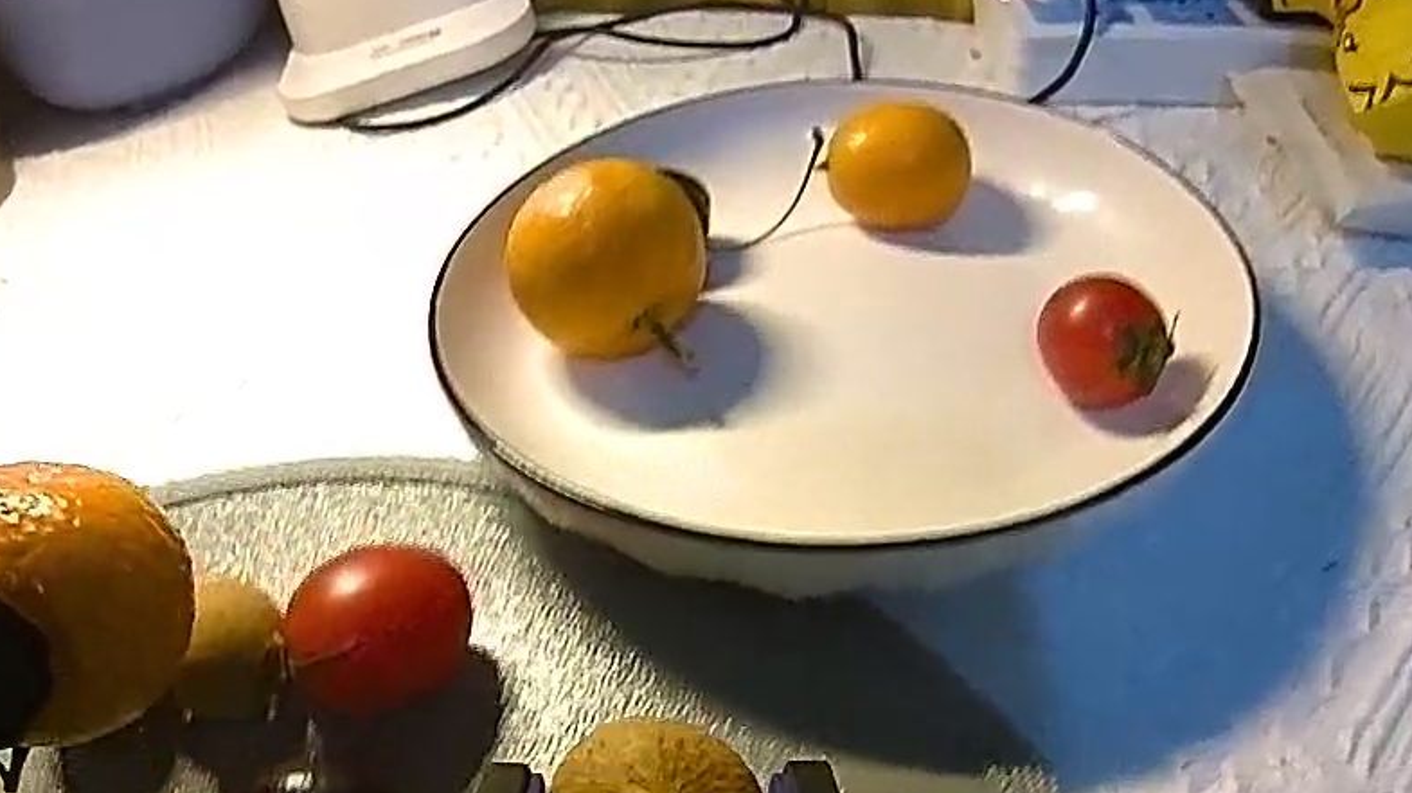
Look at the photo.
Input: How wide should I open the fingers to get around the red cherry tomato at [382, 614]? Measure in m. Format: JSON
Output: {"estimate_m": 0.032}
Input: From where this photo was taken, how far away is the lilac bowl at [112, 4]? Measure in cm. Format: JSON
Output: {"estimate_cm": 36.5}
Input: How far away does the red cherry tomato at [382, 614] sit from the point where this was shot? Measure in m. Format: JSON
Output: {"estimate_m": 0.175}
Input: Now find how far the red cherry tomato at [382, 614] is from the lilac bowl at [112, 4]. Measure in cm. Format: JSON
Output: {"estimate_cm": 33.1}
